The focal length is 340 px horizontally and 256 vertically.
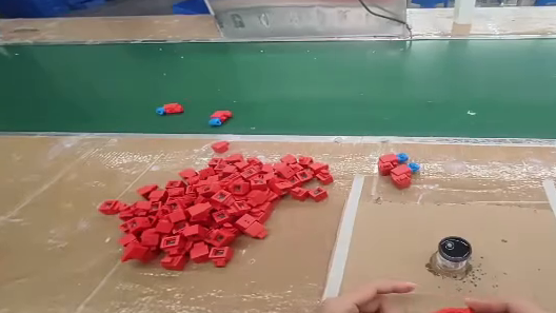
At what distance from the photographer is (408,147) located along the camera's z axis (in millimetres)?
526

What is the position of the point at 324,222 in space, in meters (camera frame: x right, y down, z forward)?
(0.064, 0.114, 0.448)

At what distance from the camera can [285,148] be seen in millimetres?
603

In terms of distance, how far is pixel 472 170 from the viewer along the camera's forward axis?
1.459 ft

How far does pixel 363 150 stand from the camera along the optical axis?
1.790 feet

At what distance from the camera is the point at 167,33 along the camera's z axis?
135.6 centimetres

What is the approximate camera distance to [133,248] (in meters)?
0.470

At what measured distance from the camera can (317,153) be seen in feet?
1.858

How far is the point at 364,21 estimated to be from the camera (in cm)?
94.8

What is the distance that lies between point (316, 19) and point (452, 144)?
74.1cm

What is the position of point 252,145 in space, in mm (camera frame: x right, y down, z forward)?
(-36, -28, 637)

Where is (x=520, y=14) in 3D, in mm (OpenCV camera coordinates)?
(849, -679, 979)

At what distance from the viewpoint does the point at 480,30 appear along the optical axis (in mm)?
930
